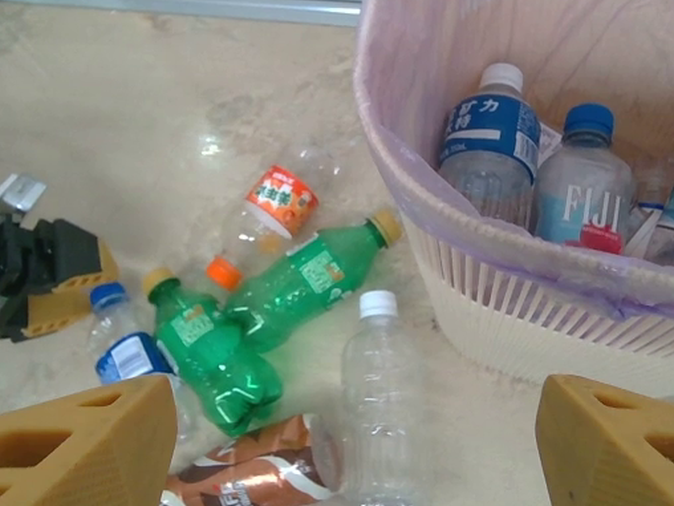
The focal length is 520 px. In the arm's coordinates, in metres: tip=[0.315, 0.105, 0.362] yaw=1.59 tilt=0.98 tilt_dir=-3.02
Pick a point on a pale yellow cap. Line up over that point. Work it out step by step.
Pale yellow cap: pixel (386, 221)
Going straight down, the gripper lands at: (421, 472)
Error right in the image ≈ -0.019 m
Error up in the image ≈ 0.196 m
Image right, in the arm's axes = (cos(yaw), sin(yaw)) = (cos(1.59), sin(1.59)) = (-0.019, 1.000)
Image up, in the arm's axes = (-sin(yaw), cos(yaw)) = (-1.000, -0.019)
Move = error right * image right + error up * image up = -0.019 * (-0.019, 1.000) + 0.196 * (-1.000, -0.019) = (-0.196, -0.023) m
Goal = tip + move = (0.315, 0.105) + (-0.196, -0.023) = (0.119, 0.082) m
Length of the move = sqrt((-0.196)^2 + (-0.023)^2) = 0.197 m
Lined up before moving (within 0.02 m)? 0.197 >= 0.02, so no
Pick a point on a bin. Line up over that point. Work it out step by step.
Bin: pixel (634, 4)
Going straight down, the gripper lands at: (421, 472)
Error right in the image ≈ 0.158 m
Error up in the image ≈ 0.266 m
Image right, in the arm's axes = (cos(yaw), sin(yaw)) = (cos(1.59), sin(1.59)) = (-0.019, 1.000)
Image up, in the arm's axes = (-sin(yaw), cos(yaw)) = (-1.000, -0.019)
Move = error right * image right + error up * image up = 0.158 * (-0.019, 1.000) + 0.266 * (-1.000, -0.019) = (-0.269, 0.153) m
Goal = tip + move = (0.315, 0.105) + (-0.269, 0.153) = (0.046, 0.258) m
Length of the move = sqrt((-0.269)^2 + 0.153^2) = 0.309 m
Lined up before moving (within 0.02 m)? 0.309 >= 0.02, so no
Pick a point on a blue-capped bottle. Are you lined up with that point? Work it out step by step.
Blue-capped bottle: pixel (121, 343)
Going straight down, the gripper lands at: (421, 472)
Error right in the image ≈ -0.238 m
Error up in the image ≈ 0.093 m
Image right, in the arm's axes = (cos(yaw), sin(yaw)) = (cos(1.59), sin(1.59)) = (-0.019, 1.000)
Image up, in the arm's axes = (-sin(yaw), cos(yaw)) = (-1.000, -0.019)
Move = error right * image right + error up * image up = -0.238 * (-0.019, 1.000) + 0.093 * (-1.000, -0.019) = (-0.088, -0.240) m
Goal = tip + move = (0.315, 0.105) + (-0.088, -0.240) = (0.227, -0.135) m
Length of the move = sqrt((-0.088)^2 + (-0.240)^2) = 0.256 m
Lined up (within 0.02 m)? 0.256 >= 0.02, so no
